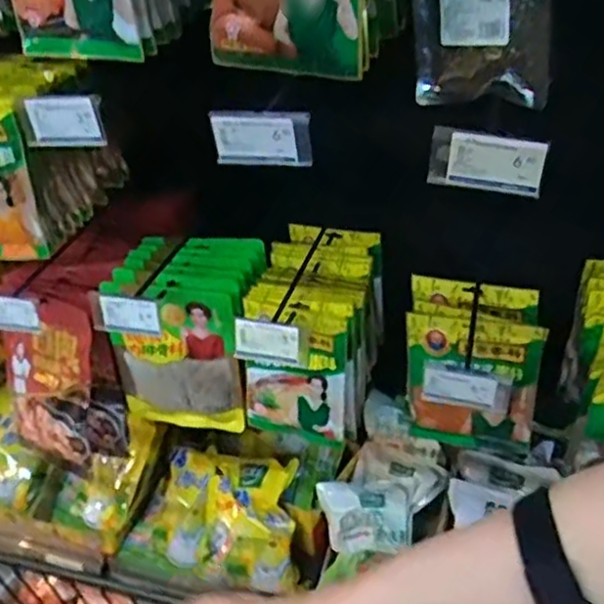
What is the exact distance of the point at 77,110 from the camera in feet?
1.870

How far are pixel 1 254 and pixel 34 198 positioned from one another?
0.088 m

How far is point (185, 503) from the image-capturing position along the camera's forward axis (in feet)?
3.599

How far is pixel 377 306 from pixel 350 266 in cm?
10.0

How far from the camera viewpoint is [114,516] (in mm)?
1116

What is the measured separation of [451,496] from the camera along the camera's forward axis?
1.016 meters

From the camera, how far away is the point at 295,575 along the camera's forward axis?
1.014m

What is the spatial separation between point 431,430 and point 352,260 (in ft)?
0.781

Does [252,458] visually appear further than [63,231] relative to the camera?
Yes

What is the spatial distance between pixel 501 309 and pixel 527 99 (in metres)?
0.314

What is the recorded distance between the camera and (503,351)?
0.750m

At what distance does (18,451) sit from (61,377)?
1.117ft

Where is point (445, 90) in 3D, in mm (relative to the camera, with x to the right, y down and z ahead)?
(132, -195, 602)

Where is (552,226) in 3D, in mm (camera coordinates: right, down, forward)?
(401, -120, 1053)

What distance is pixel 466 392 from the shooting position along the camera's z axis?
64.4cm

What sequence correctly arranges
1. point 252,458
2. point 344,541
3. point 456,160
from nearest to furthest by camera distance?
1. point 456,160
2. point 344,541
3. point 252,458

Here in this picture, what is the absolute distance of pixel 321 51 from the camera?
1.900 ft

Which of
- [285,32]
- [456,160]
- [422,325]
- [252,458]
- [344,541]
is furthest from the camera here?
[252,458]

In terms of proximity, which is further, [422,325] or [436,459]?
[436,459]

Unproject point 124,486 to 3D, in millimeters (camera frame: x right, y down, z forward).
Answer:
(-280, 290, 1124)

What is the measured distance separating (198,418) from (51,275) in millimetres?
275

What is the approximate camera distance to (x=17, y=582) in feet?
4.187

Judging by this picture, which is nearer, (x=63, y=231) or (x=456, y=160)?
(x=456, y=160)
